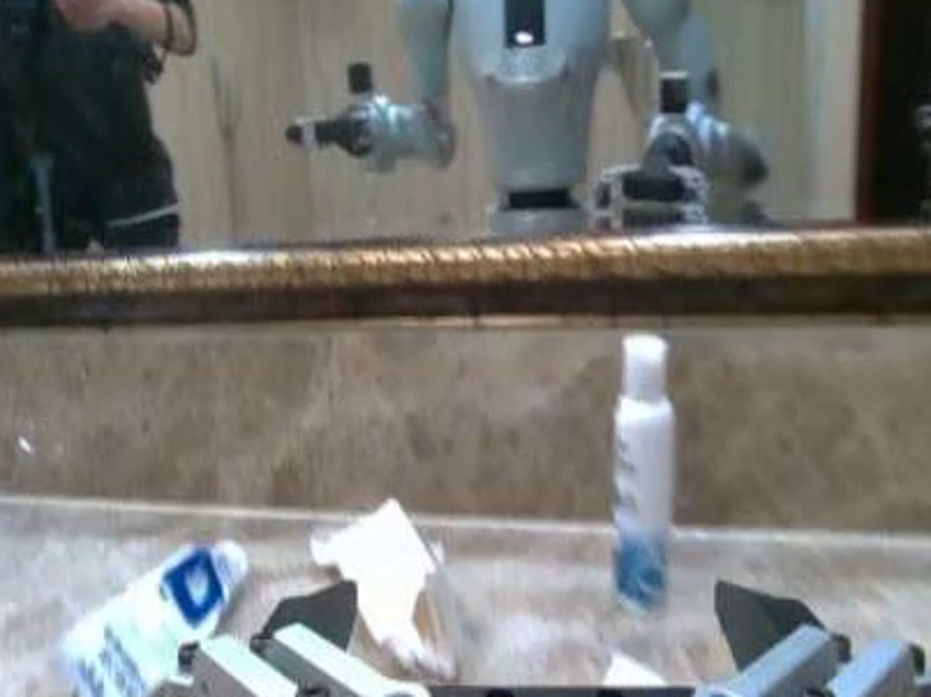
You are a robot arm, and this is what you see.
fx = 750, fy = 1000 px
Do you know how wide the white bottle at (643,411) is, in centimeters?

3.7

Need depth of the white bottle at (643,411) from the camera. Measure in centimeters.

48.2

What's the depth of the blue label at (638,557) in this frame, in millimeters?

497

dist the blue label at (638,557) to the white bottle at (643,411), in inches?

2.9

